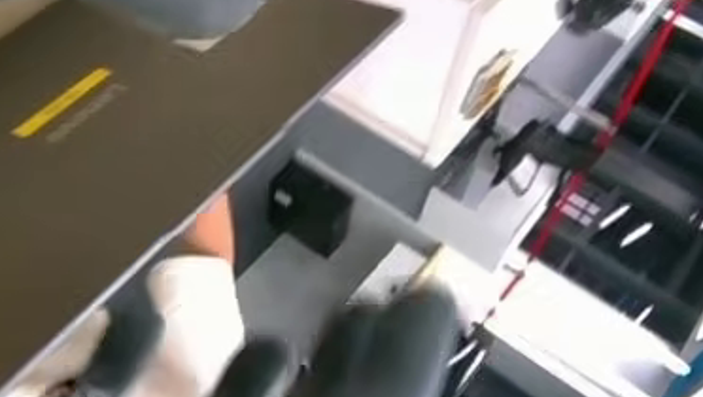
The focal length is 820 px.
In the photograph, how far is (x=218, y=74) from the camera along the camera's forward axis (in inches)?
20.13

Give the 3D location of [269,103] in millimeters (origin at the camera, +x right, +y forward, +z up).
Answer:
(-49, 483, 55)

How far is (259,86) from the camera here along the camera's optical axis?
0.50m

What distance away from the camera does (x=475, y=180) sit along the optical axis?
5.04 metres

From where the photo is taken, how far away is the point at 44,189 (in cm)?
45.2

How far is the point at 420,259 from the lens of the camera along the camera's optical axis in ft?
10.02

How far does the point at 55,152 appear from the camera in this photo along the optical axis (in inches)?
18.69

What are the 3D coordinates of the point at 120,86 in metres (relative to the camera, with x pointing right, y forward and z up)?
(-0.148, 0.515, 0.071)

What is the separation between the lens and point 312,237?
3173mm

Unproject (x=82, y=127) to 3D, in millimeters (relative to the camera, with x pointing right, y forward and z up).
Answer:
(-165, 490, 43)

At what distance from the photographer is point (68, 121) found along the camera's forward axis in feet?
1.62

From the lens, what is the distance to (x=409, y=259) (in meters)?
3.06
